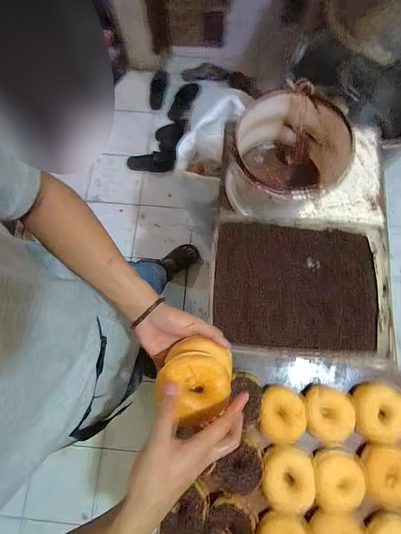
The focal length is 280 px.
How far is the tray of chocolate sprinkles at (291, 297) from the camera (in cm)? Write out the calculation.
Endpoints: (209, 290), (391, 290)
Actual size: about 38.6 cm
Apparent size = 391 - 209 = 182 px
Distance from the camera = focal length * actual size / apparent size = 280 * 38.6 / 182 = 59.4 cm
